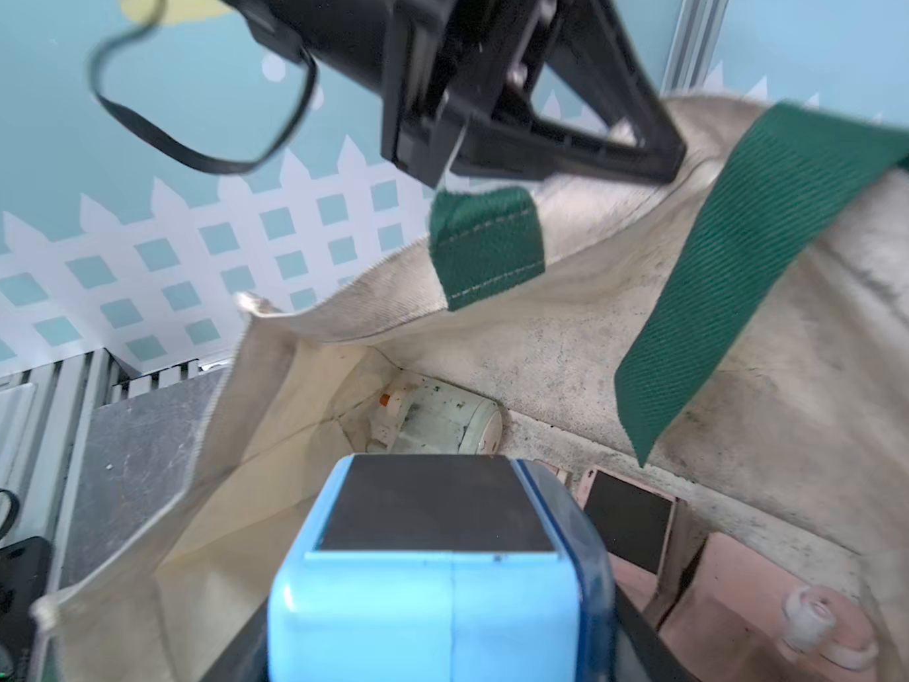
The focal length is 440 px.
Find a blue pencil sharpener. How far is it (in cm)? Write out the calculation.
Pixel: (439, 630)
Opposite edges: (268, 613), (613, 613)
Apparent span = 613 - 268 = 345 px
Real span ≈ 5.4 cm
Distance from the camera = focal length * real span / apparent span = 440 * 5.4 / 345 = 6.9 cm
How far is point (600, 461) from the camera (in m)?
0.309
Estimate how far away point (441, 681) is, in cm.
6.8
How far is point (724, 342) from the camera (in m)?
0.148
